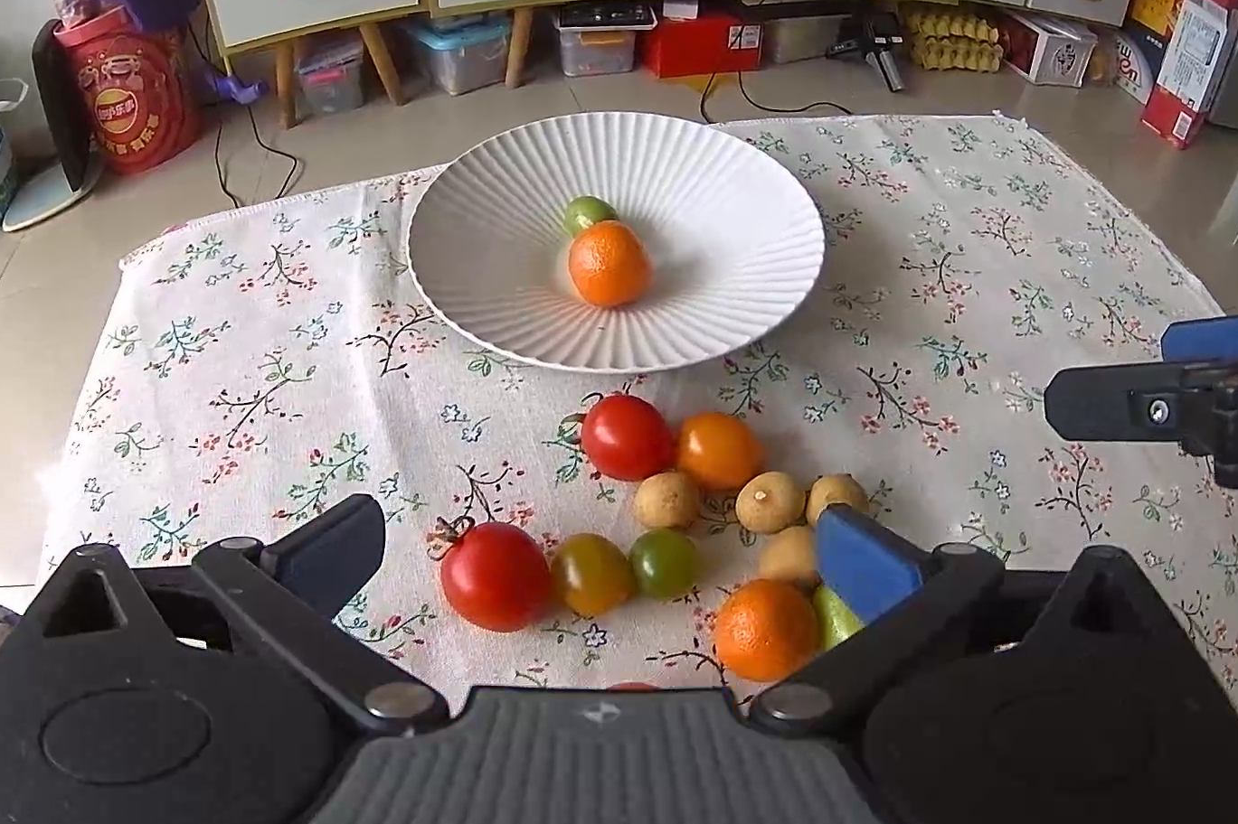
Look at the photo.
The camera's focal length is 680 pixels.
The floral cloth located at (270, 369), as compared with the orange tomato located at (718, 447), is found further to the left in the image.
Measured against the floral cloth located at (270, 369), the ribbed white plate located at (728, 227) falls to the right in the image.
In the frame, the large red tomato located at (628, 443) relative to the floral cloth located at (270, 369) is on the right.
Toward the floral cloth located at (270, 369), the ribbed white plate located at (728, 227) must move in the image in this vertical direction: down.
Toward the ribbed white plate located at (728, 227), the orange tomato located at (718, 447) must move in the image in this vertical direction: up.
